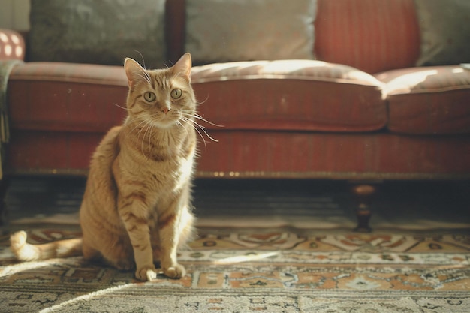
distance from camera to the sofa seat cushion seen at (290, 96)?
approx. 2.19m
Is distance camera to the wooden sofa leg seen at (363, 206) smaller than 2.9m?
yes
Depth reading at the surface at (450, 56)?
approx. 2.68m
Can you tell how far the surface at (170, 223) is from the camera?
approx. 1.92m
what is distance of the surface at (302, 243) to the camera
approx. 2.15m
